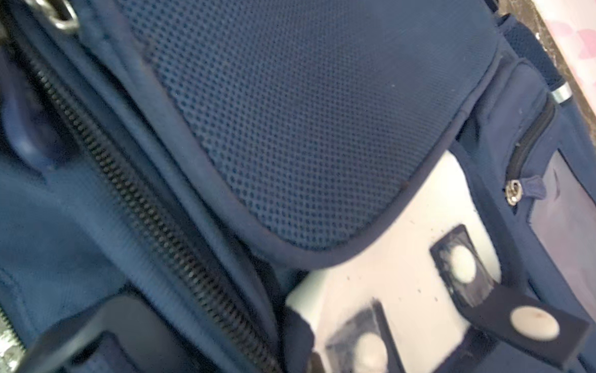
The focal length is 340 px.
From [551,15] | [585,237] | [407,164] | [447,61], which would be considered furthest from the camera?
[551,15]

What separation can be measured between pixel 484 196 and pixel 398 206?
74 millimetres

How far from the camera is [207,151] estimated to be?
8.0cm

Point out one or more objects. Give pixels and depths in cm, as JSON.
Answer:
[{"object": "bag", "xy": [299, 86], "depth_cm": 10.5}]

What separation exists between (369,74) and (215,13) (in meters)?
0.07

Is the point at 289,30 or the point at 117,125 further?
the point at 289,30

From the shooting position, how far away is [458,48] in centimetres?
18.3

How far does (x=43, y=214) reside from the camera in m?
0.09

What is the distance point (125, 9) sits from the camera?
0.243 feet

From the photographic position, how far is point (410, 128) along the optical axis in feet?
0.44

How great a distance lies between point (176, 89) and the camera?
7.8cm

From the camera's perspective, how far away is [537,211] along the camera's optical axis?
20.9 centimetres

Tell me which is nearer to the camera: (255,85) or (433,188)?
(255,85)

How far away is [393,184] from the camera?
11.6 cm

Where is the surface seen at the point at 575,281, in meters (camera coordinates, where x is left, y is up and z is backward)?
(-0.164, -0.051, -0.215)

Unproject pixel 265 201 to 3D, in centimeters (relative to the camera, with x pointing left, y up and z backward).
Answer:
(0.8, -0.3, -8.5)

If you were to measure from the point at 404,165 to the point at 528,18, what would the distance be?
34.4 centimetres
